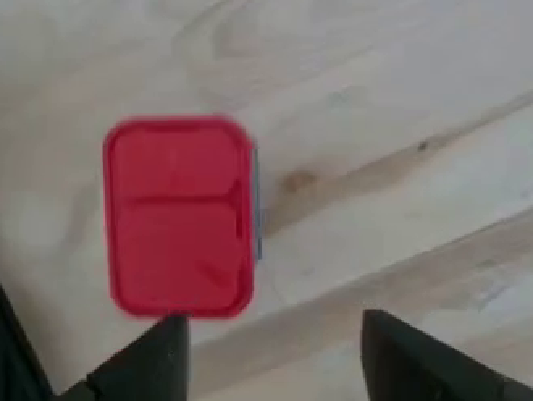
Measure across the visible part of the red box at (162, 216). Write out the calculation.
Real size: about 5.1 cm
Edge pixels: (107, 216), (254, 216)
Size in the image = 254 - 107 = 147 px
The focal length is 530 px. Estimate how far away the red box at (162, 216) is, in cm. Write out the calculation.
Distance = focal length * real size / size in the image = 530 * 5.1 / 147 = 18.4 cm
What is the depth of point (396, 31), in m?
0.230
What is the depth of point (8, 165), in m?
0.267
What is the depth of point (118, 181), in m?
0.178
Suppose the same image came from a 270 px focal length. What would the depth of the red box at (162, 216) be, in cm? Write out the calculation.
Distance = focal length * real size / size in the image = 270 * 5.1 / 147 = 9.4 cm
